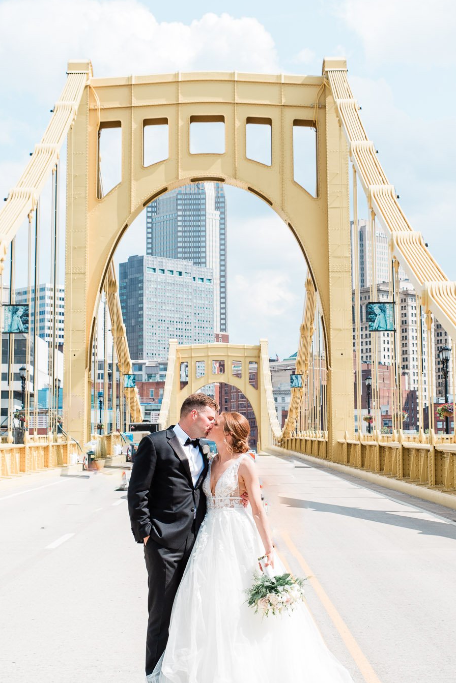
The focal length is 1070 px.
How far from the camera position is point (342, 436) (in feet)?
128

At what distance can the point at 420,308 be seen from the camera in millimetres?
25383

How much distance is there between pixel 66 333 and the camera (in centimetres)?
3947

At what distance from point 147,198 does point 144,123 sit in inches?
126

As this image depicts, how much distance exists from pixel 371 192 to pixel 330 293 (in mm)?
8199

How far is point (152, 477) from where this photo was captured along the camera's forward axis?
602 centimetres

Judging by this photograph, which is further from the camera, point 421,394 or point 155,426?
point 155,426

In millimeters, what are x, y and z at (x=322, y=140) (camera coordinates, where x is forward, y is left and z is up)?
(41971, -3752, 7989)

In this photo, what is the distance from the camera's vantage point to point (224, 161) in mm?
42130

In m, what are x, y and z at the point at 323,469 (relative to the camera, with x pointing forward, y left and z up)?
(38.38, -3.40, -4.54)

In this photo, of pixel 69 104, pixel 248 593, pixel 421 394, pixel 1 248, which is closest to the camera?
pixel 248 593

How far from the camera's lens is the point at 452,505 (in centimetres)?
1965

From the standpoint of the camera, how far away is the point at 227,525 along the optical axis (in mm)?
5994

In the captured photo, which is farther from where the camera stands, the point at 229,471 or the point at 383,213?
the point at 383,213

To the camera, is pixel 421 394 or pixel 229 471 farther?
pixel 421 394

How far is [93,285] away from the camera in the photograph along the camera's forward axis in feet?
135

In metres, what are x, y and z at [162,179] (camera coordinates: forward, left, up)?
(42.17, 2.61, 6.45)

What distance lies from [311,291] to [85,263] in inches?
625

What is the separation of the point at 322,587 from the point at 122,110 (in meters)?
33.8

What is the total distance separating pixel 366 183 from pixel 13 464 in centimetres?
1396

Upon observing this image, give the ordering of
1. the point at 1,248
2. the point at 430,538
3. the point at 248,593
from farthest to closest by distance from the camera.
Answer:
the point at 1,248, the point at 430,538, the point at 248,593

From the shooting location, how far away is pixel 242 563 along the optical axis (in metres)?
5.92

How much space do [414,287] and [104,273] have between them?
19.1m
